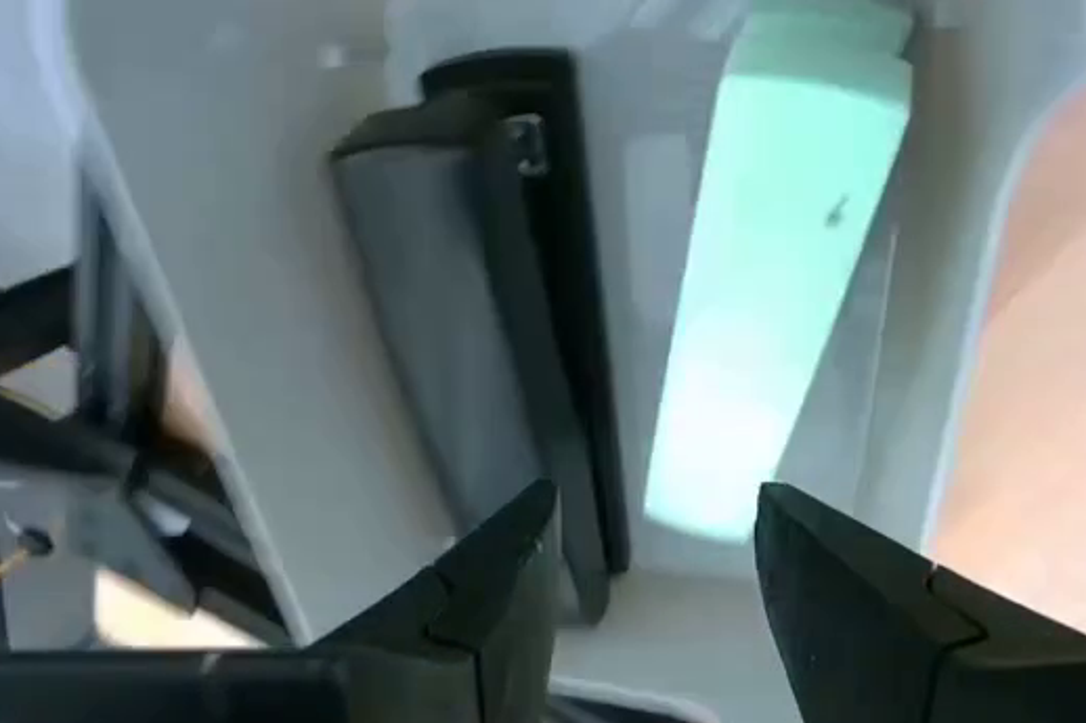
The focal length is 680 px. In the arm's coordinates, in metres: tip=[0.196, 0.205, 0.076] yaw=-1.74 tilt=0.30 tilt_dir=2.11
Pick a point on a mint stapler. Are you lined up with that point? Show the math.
Mint stapler: at (774, 315)
Spot straight below the gripper: (681, 388)
Error right in the picture ≈ 0.017 m
Error up in the picture ≈ 0.020 m
Picture right, in the arm's axes = (cos(yaw), sin(yaw)) = (cos(-1.74), sin(-1.74)) = (-0.168, -0.986)
Picture up, in the arm's axes = (-sin(yaw), cos(yaw)) = (0.986, -0.168)
Move = error right × picture right + error up × picture up = 0.017 × (-0.168, -0.986) + 0.020 × (0.986, -0.168) = (0.017, -0.020) m
New position = tip + move = (0.196, 0.205) + (0.017, -0.020) = (0.213, 0.185) m
Length of the move = √(0.017² + (-0.020)²) = 0.026 m
Lined up (within 0.02 m)? 0.026 ≥ 0.02, so no
